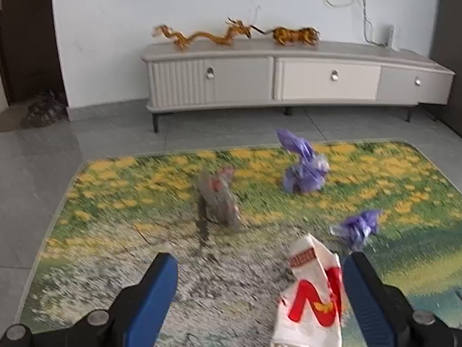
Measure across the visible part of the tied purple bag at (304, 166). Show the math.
Actual span: about 7.3 cm
Edge pixels: (301, 138), (308, 192)
Span in pixels = sqrt((308 - 301)^2 + (192 - 138)^2) = 54 px
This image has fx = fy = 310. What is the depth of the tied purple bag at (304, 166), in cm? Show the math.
Distance from the camera = focal length * actual span / span in pixels = 310 * 7.3 / 54 = 41.9 cm
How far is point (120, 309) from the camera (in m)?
0.07
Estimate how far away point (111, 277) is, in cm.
27.8
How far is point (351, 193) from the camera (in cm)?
40.7
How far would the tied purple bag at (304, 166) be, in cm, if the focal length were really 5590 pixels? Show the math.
Distance from the camera = focal length * actual span / span in pixels = 5590 * 7.3 / 54 = 755.7 cm
